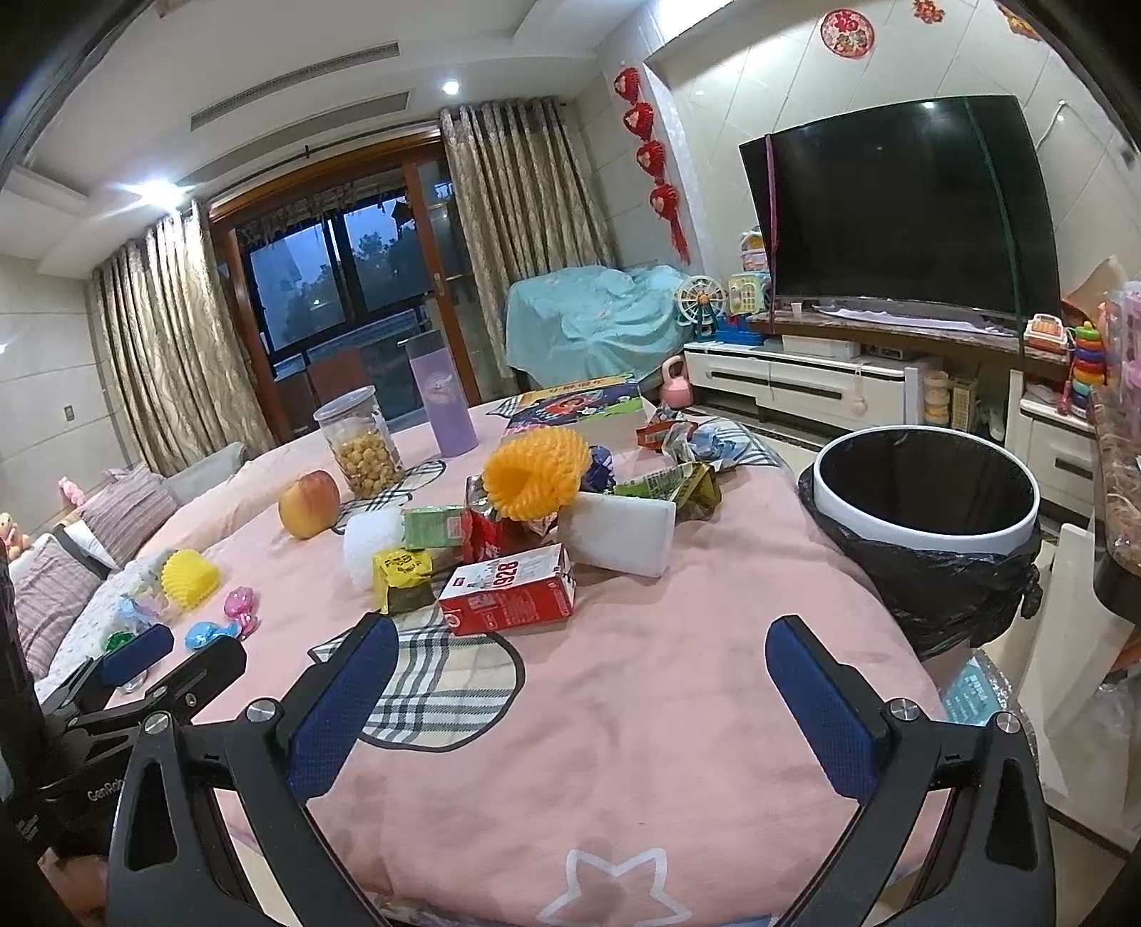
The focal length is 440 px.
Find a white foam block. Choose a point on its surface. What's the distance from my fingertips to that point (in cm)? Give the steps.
Where the fingertips would meet: pixel (584, 616), depth ≈ 12.9 cm
White foam block: pixel (612, 533), depth ≈ 29.4 cm
Ahead = object depth - fingertip depth = 29.4 - 12.9 = 16.5 cm
Right of the fingertips ≈ 2.0 cm
Down from the fingertips ≈ -1.1 cm
Straight-line distance = √(ahead² + right² + down²) = √(16.5² + 2.0² + (-1.1)²) = 16.7 cm
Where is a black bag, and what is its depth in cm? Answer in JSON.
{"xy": [945, 600], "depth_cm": 18.8}
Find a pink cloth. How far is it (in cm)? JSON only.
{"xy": [647, 751], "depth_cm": 17.9}
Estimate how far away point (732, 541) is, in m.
0.303
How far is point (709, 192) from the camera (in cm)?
174.5
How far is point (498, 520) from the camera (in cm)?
31.5
